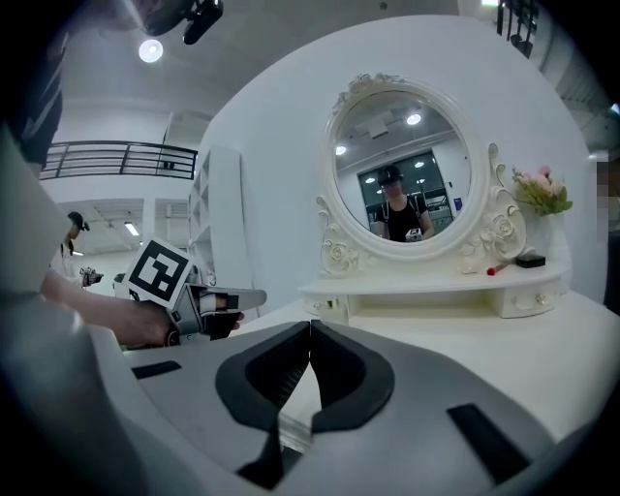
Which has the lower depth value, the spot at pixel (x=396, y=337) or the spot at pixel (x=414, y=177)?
the spot at pixel (x=396, y=337)
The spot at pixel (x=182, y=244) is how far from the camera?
286.4 centimetres
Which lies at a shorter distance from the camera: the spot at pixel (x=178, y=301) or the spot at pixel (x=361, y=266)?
the spot at pixel (x=178, y=301)
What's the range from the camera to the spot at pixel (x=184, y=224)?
290.3 centimetres
